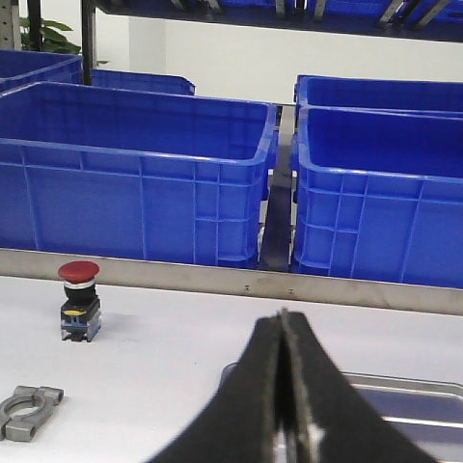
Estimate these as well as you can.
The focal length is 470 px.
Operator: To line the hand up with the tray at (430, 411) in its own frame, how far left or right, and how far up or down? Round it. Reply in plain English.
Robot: Aligning the claw with the tray at (430, 411) in the tool frame takes 13 cm right and 24 cm down.
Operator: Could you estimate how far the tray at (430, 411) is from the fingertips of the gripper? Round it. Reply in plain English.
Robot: From the fingertips, the distance to the tray at (430, 411) comes to 36 cm.
